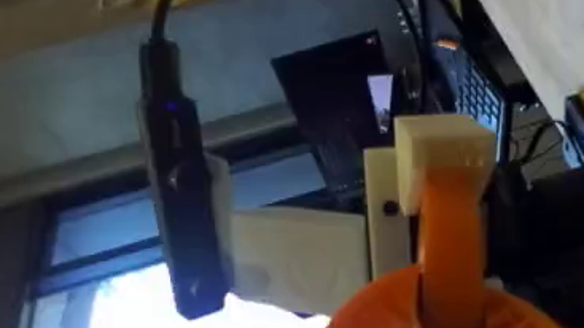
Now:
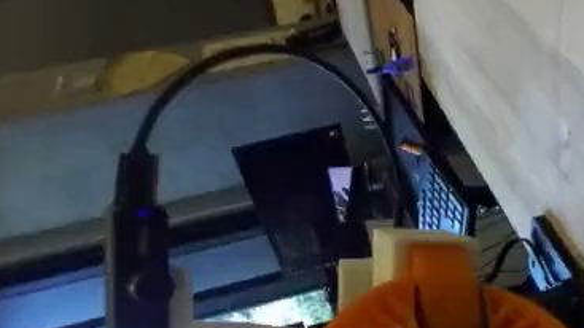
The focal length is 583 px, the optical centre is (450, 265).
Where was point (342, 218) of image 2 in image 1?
[384, 129]
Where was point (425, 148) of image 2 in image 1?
[461, 42]
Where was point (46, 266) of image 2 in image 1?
[107, 187]
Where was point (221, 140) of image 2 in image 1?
[260, 53]
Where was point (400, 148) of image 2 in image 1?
[436, 44]
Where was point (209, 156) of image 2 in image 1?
[249, 70]
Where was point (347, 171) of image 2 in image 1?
[387, 79]
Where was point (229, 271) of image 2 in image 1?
[278, 188]
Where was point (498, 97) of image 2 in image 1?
out of view
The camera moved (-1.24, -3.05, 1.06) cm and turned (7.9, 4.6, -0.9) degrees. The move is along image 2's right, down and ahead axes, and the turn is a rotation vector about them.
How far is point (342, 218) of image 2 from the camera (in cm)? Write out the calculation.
Same point in image 1: (384, 129)
Lens distortion: small
With the camera's turn undone = (384, 129) rotated by (-7.9, -4.6, 0.9) degrees = (340, 209)
Shift in y = 209 - 218 = -9 px, too small to triangulate
Depth: about 213.8 cm
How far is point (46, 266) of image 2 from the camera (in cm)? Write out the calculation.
Same point in image 1: (107, 187)
Lens distortion: small
With the camera's turn undone = (107, 187) rotated by (-7.9, -4.6, 0.9) degrees = (45, 260)
Shift in y = 260 - 266 = -6 px, too small to triangulate
Depth: about 274.4 cm
